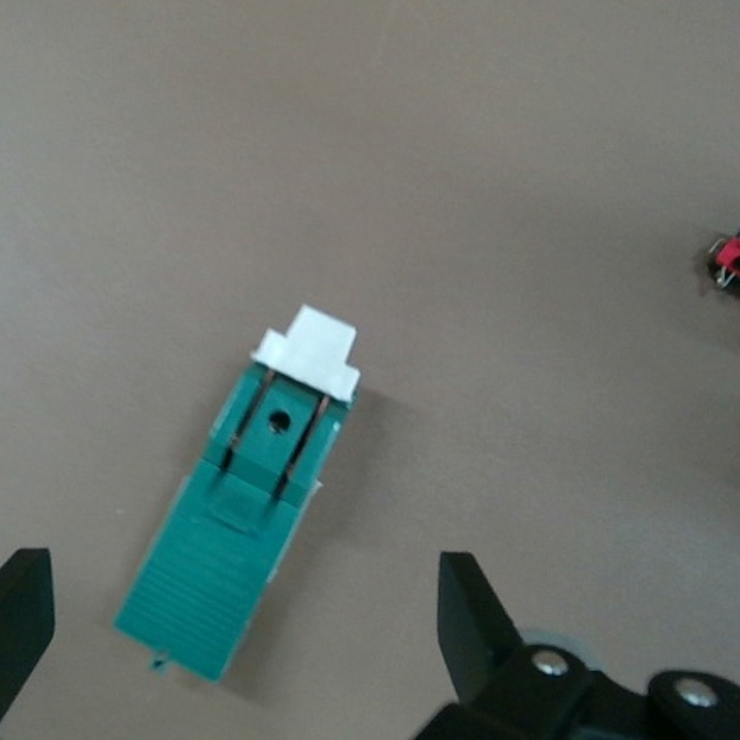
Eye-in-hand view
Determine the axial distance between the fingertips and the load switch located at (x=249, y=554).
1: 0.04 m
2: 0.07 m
2
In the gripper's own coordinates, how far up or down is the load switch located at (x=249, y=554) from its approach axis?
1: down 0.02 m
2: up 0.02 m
1
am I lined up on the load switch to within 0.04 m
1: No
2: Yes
2
